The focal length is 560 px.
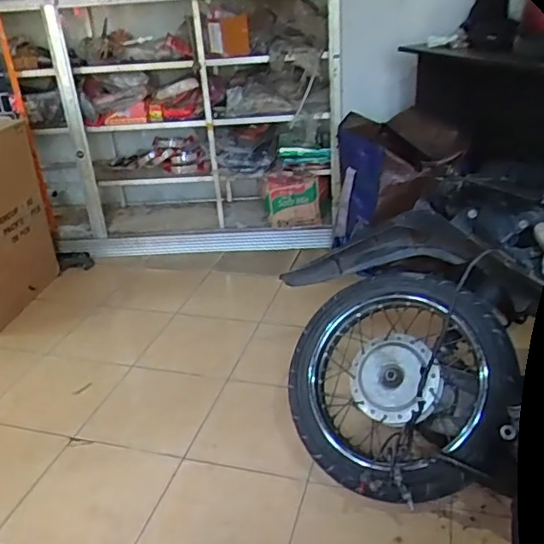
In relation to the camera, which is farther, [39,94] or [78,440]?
[39,94]

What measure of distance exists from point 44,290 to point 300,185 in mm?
1013

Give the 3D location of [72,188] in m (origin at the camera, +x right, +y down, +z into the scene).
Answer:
(-0.882, -0.371, 2.460)

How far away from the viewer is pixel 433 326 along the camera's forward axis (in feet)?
3.956

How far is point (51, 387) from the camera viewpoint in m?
1.516

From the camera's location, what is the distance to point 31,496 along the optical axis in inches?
47.58

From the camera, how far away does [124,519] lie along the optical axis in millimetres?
1138

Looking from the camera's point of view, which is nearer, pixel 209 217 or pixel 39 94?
pixel 39 94

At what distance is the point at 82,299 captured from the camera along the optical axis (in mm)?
1968

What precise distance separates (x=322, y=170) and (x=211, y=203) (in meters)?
0.542

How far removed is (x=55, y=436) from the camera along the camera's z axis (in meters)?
1.360

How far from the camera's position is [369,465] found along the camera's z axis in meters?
1.100

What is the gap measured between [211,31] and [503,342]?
1481 millimetres

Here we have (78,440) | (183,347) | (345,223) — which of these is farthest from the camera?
(345,223)

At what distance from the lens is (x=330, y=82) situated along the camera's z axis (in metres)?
1.911

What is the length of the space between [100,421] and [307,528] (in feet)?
1.952

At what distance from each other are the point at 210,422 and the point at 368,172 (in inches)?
36.01

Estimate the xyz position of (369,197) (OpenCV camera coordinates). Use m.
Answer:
(0.318, -0.243, 1.815)

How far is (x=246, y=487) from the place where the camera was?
1.184 m

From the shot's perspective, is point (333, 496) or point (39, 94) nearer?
point (333, 496)

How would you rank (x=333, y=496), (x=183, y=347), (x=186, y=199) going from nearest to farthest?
(x=333, y=496), (x=183, y=347), (x=186, y=199)

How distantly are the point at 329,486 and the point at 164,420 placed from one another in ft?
1.469

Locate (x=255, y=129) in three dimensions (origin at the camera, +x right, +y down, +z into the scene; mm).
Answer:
(-61, -524, 2045)
